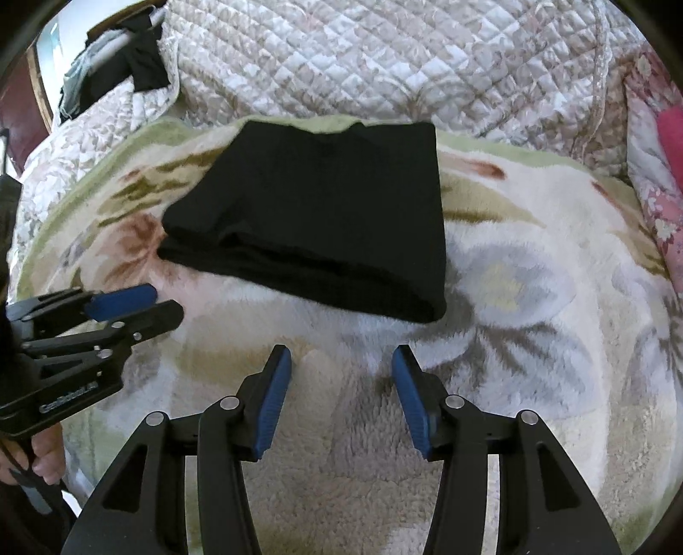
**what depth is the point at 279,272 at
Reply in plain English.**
Relative to the camera, the point at 279,272 sits at a depth of 14.9 cm.

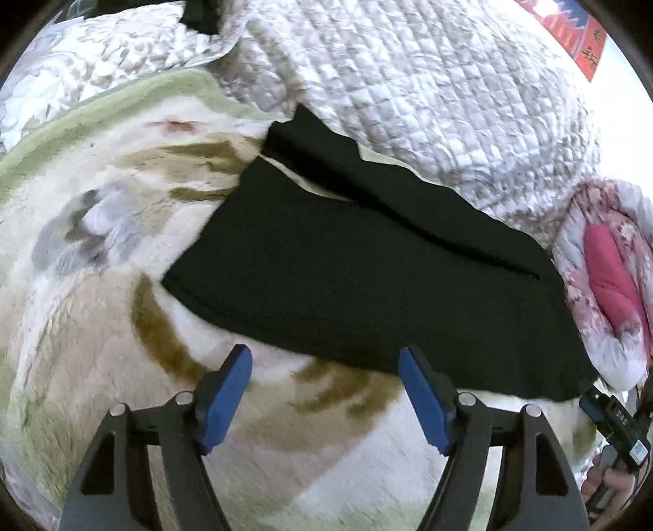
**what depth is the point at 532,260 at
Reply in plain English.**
Relative to the camera, the point at 532,260 sits at a depth of 28.5 cm.

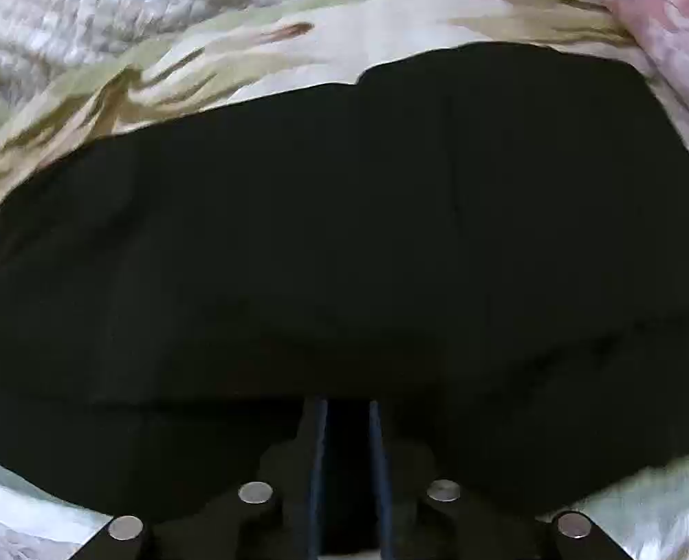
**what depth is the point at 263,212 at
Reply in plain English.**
Relative to the camera, the point at 263,212 sits at a depth of 17.7 cm.

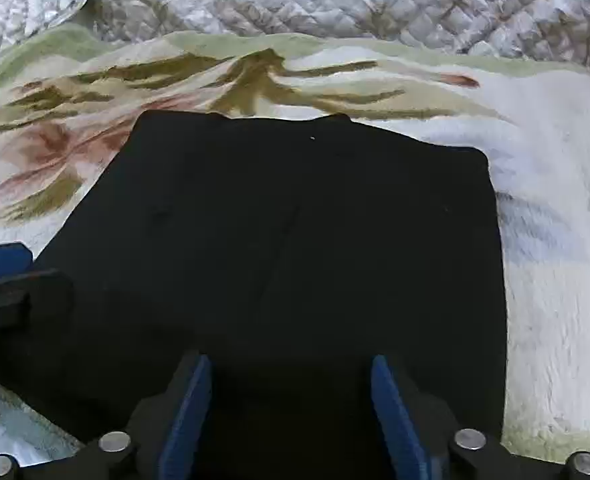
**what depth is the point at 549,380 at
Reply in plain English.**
Relative to the camera, the point at 549,380 sits at a depth of 12.5 cm.

